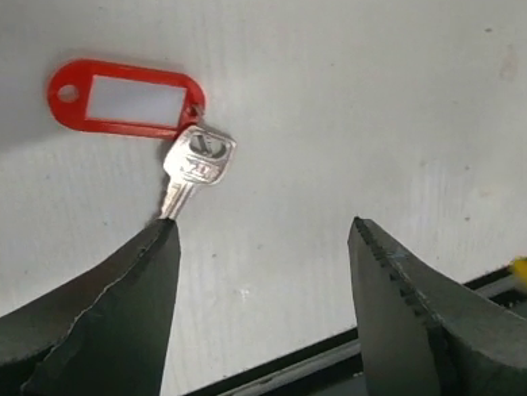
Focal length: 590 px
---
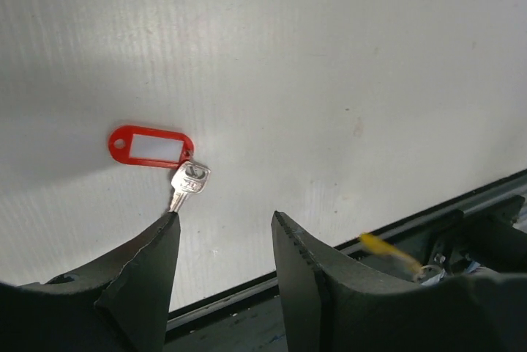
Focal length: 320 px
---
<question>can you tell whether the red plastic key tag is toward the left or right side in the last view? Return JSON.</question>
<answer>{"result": "left"}</answer>
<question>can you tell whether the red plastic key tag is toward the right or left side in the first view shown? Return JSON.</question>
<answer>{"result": "left"}</answer>
